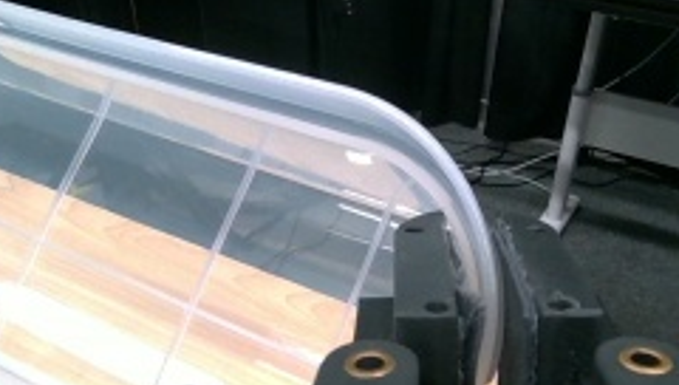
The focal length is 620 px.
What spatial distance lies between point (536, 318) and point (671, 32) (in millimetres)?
1744

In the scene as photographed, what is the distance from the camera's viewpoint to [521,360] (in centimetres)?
7.9

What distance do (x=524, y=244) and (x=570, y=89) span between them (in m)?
1.914

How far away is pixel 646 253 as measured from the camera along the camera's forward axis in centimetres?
151.7

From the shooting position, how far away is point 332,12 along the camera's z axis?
1.484 metres

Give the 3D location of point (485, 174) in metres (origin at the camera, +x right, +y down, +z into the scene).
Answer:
(0.451, -0.056, 1.859)

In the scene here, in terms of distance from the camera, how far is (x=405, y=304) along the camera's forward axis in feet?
0.258

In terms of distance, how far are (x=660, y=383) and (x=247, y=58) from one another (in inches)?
61.44

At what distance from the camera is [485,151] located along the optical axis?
1982mm

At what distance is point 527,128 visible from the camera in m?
1.988

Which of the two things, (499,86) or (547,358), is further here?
(499,86)

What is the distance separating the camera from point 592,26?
1.340m

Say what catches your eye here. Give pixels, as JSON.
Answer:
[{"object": "upright clear lid", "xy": [250, 196]}]

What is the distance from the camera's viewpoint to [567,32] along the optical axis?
1.784 m

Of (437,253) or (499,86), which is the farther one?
(499,86)

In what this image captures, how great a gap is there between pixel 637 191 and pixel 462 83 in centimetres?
66.7

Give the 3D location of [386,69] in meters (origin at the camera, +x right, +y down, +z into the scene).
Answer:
(0.144, -0.364, 1.841)
